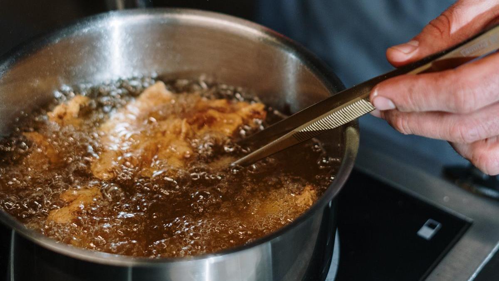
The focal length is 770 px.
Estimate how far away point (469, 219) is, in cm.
45.0
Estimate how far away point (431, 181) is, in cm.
47.4
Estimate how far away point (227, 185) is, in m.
0.409
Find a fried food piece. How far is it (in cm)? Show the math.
Location: (165, 131)
Edges: (92, 162), (261, 104)
Apparent size = √((261 − 92)² + (162 − 104)²) = 179 px
Physical size ≈ 10.5 cm
Depth = focal length × physical size / apparent size = 770 × 10.5 / 179 = 45.2 cm
